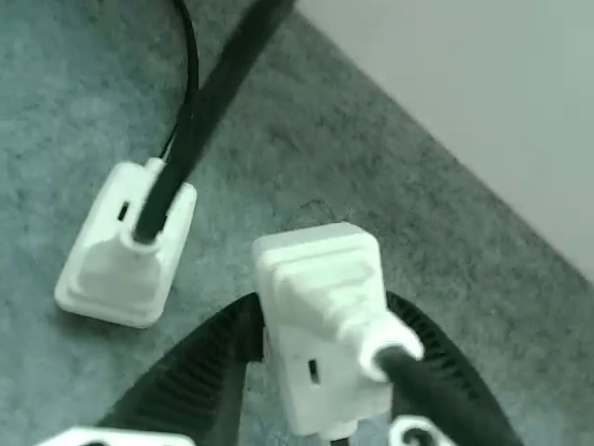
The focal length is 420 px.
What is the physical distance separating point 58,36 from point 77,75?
0.018 m

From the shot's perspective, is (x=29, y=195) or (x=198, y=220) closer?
(x=29, y=195)

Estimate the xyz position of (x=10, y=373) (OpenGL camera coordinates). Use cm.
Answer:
(-8.8, -4.4, -12.4)

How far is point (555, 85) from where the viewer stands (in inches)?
7.28

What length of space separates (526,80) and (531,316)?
128 mm

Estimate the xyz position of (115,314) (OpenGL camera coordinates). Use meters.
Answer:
(-0.060, -0.029, -0.132)

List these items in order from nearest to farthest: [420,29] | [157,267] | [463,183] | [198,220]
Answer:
[157,267] < [198,220] < [420,29] < [463,183]

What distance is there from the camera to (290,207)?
186 mm

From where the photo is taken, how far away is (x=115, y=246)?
12.7cm

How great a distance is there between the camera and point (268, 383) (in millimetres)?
158

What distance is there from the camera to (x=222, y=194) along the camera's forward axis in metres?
0.173

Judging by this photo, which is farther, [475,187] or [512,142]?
[475,187]

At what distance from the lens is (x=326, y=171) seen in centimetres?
20.1

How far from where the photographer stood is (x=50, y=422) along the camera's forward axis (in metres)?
0.124

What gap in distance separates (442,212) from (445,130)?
1.77 inches

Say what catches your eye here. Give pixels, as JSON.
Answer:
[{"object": "black cord", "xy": [206, 122]}, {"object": "white outlet block", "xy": [321, 279]}]

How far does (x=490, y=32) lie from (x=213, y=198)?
13.8 cm

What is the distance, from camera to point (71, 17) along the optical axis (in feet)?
0.545
